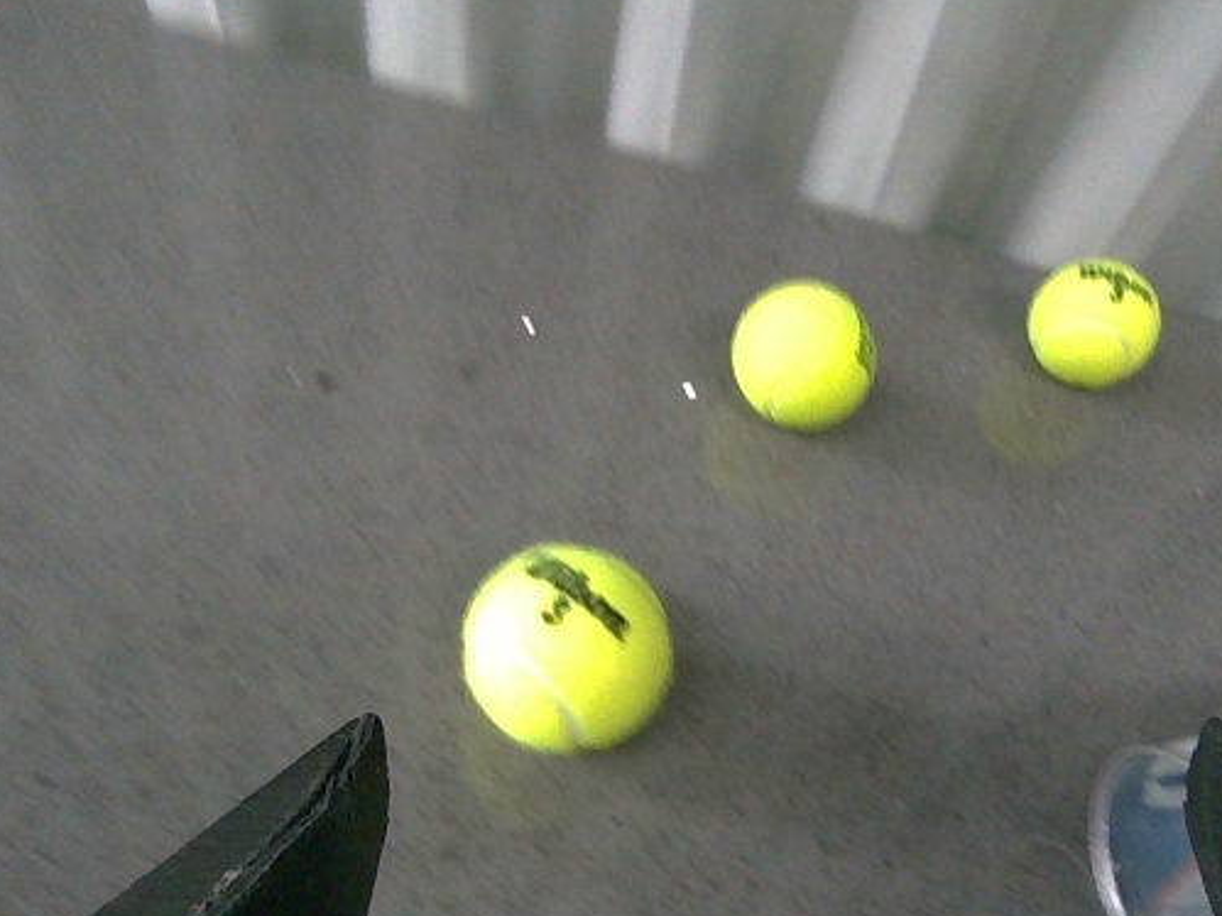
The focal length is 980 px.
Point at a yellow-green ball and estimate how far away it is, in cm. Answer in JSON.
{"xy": [569, 650], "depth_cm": 29.9}
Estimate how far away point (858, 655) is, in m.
0.395
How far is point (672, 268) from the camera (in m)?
0.549
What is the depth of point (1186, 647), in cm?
44.2
